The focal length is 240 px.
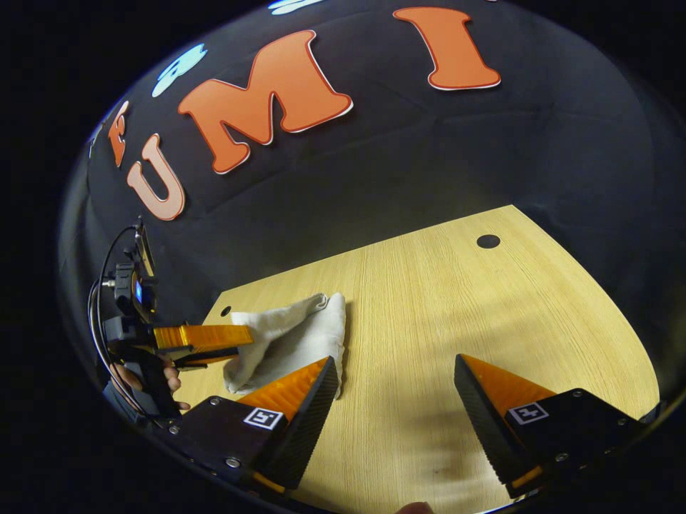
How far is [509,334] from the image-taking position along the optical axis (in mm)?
256

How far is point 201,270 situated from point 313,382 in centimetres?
84.4

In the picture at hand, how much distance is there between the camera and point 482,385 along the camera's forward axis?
85 mm

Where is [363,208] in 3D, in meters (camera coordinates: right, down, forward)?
(0.047, -0.135, 0.543)

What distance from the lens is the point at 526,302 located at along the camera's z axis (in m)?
0.28

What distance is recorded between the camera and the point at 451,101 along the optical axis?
315 millimetres

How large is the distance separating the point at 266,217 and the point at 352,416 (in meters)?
0.54

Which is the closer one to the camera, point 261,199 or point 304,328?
point 304,328

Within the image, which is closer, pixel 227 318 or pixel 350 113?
pixel 350 113

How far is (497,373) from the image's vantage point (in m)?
0.09

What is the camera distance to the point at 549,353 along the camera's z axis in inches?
7.60

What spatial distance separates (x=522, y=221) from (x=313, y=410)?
576 mm

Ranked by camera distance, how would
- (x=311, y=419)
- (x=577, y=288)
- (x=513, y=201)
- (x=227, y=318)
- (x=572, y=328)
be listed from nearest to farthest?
1. (x=311, y=419)
2. (x=572, y=328)
3. (x=577, y=288)
4. (x=513, y=201)
5. (x=227, y=318)

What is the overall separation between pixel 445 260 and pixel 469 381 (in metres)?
0.39

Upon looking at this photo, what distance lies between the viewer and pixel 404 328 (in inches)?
14.48

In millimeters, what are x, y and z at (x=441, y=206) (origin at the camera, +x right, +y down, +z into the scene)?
(240, -145, 516)

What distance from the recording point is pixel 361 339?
1.294 feet

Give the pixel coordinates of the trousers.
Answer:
(294, 336)
